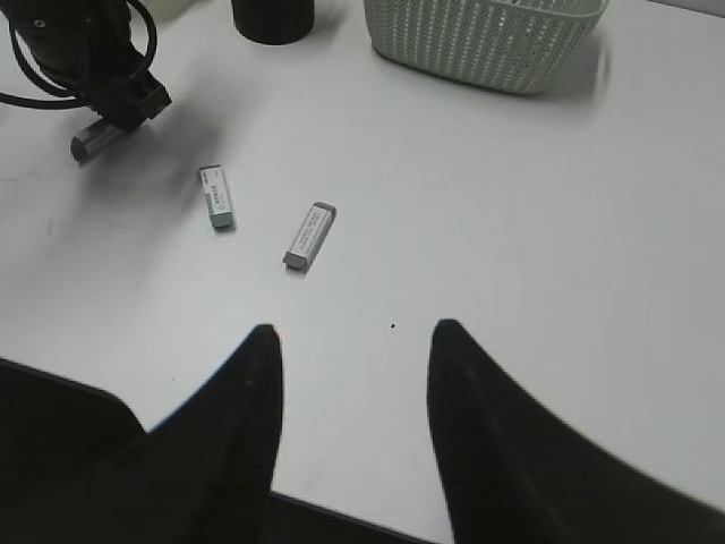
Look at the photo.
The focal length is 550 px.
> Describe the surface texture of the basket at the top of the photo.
It has a woven-looking pattern of small, regular openings.
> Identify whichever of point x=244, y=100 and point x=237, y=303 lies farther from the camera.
point x=244, y=100
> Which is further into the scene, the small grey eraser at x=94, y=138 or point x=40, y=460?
small grey eraser at x=94, y=138
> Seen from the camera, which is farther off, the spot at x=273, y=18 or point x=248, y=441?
spot at x=273, y=18
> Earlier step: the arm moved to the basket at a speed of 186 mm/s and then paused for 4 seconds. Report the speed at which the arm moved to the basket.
The arm moved to the basket at 186 mm/s.
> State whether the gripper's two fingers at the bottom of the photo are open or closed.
The two fingers are open, with a wide gap between them.
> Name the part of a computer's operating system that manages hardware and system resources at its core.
The kernel
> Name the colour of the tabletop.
White
